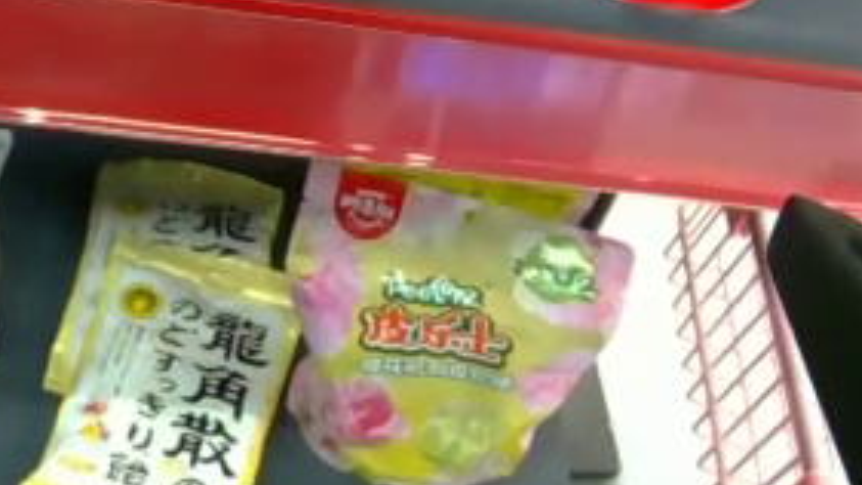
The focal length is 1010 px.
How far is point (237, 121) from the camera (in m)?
0.266
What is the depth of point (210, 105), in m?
0.264
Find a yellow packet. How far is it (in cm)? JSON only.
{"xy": [191, 348], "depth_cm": 63.4}
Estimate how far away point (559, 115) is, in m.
0.269
